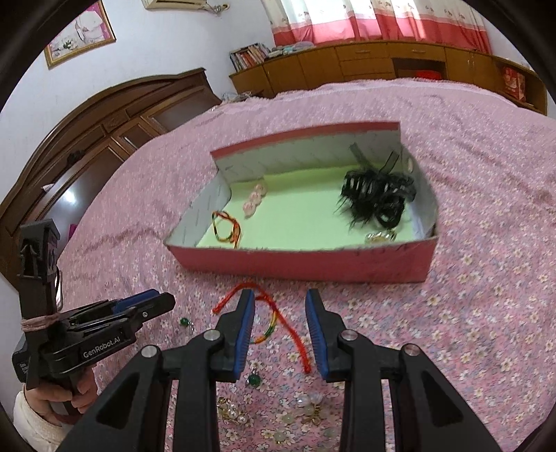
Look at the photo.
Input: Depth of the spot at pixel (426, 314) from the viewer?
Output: 13.0 centimetres
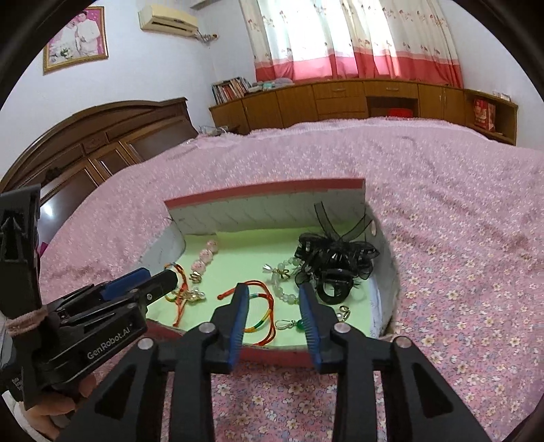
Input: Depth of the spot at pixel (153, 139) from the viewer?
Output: 115.9 centimetres
